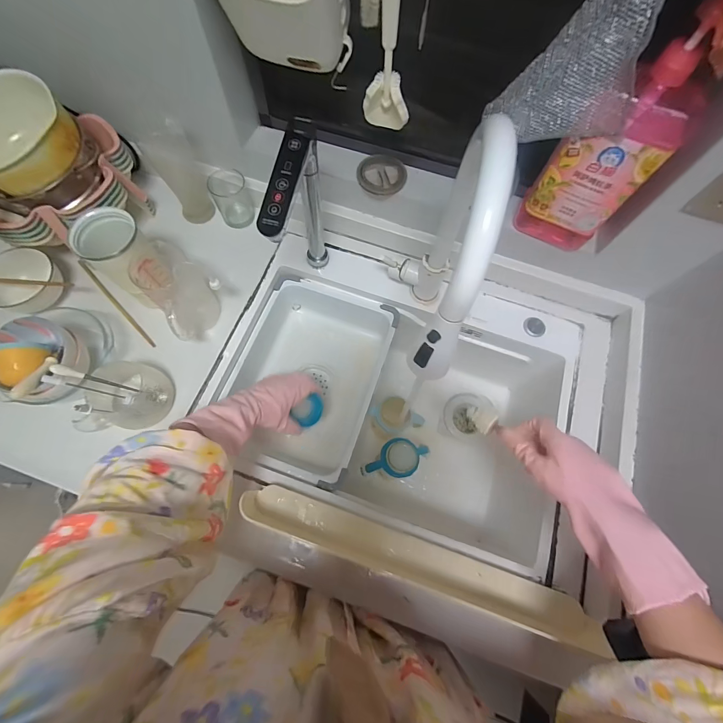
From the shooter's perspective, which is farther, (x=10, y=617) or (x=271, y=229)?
(x=271, y=229)

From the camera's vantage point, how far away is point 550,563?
1.657 ft

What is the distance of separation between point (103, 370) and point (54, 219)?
0.272 meters

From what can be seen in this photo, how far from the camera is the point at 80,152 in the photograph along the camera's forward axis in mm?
540

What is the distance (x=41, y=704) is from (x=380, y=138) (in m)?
0.723

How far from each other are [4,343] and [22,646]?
47.3 cm

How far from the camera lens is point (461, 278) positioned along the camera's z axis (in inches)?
11.63

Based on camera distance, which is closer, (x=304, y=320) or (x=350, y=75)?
(x=350, y=75)

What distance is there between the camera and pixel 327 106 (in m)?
0.602

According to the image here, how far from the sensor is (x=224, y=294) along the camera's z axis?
24.95 inches

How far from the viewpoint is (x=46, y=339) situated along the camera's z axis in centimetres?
54.0

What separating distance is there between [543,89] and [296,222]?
45.4 centimetres

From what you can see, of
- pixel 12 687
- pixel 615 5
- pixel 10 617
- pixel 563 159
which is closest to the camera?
pixel 12 687

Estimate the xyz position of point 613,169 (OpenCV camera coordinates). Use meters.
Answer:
(0.310, -0.236, 0.424)

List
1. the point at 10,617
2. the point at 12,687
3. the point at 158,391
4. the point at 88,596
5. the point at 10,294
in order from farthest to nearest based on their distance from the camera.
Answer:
1. the point at 10,294
2. the point at 158,391
3. the point at 88,596
4. the point at 10,617
5. the point at 12,687

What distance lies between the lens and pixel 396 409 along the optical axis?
599mm

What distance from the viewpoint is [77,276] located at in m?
0.629

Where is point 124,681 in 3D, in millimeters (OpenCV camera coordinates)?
(-149, 202, 218)

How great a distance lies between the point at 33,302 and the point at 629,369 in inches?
38.36

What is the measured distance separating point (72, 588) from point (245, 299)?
49.1cm

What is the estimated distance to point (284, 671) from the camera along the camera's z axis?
0.909ft

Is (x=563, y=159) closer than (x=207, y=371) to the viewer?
Yes

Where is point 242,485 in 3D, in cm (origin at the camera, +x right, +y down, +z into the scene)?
(-18.0, 18.7, 52.1)
